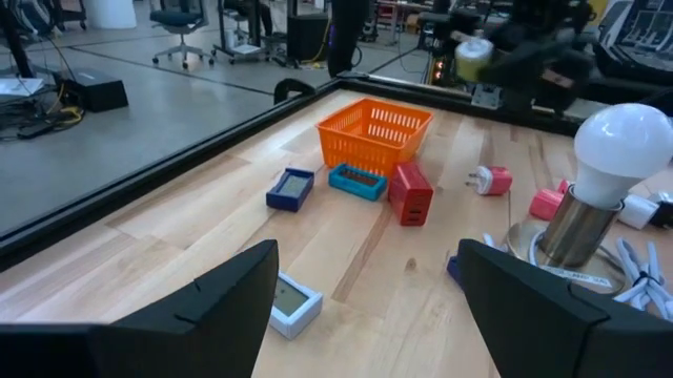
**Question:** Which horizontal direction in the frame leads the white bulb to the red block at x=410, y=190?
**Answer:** left

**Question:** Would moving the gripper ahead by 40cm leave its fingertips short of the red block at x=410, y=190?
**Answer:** nope

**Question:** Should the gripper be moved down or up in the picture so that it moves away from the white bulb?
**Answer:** down

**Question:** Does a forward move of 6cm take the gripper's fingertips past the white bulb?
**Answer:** nope

